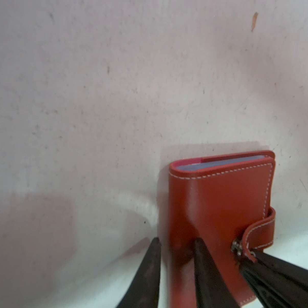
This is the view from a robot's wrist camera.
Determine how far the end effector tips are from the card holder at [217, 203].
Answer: 1.3 inches
